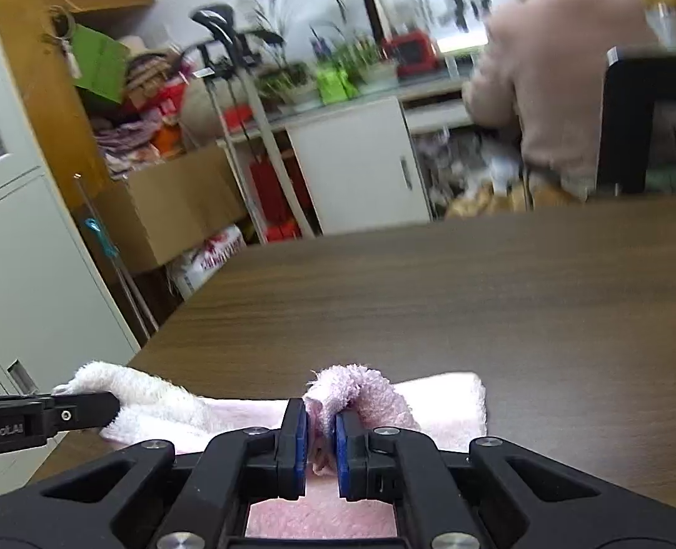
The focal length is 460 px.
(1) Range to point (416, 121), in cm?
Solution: 142.2
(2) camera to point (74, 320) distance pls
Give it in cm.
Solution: 108.4
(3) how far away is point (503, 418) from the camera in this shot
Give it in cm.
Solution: 27.1
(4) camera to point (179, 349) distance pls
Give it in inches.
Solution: 18.6
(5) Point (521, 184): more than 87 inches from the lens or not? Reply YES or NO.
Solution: NO
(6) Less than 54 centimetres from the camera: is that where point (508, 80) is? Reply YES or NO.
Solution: NO
